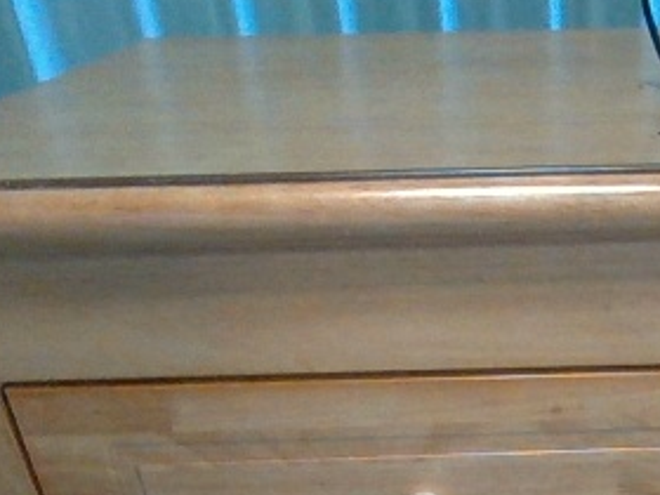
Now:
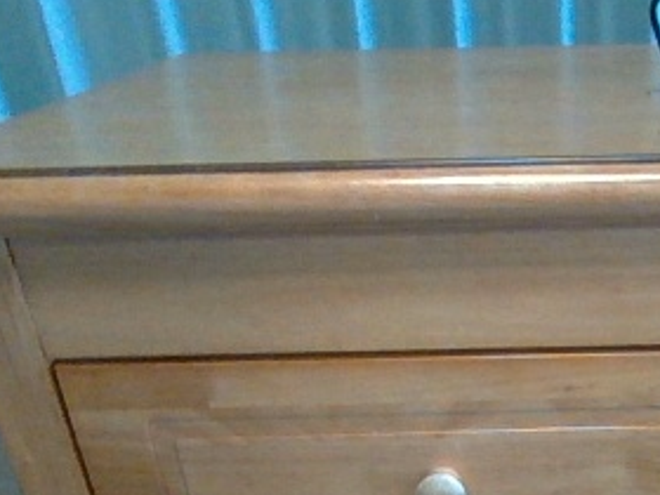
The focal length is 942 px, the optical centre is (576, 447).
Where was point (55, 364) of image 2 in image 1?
[5, 387]
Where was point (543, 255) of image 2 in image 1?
[528, 271]
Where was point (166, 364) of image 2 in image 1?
[125, 386]
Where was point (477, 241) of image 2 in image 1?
[457, 256]
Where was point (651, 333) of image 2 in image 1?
[645, 352]
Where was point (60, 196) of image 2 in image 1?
[2, 212]
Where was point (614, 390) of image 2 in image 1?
[605, 411]
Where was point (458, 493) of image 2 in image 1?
out of view
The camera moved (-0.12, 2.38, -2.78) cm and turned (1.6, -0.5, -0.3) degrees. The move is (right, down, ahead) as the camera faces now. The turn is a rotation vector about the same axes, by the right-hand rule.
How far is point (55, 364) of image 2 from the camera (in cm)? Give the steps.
Match in image 1: (5, 387)
Lens distortion: too large to triangulate
Depth by eye: about 45.6 cm
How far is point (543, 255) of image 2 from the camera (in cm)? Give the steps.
Match in image 1: (528, 271)
Lens distortion: small
Without the rotation = (528, 271) rotated by (-1.6, 0.5, 0.3) degrees = (537, 298)
Disparity in y = 298 - 255 = 43 px
Pixels from centre = 298 - 447 = -149 px
Depth = (focal length * move down - pixels from centre * move ahead) / disparity = (942 * 2.38 - (-149) * (-2.78)) / 43 = (2241.96 - 414.22) / 43 = 1827.74 / 43 = 42.5 cm
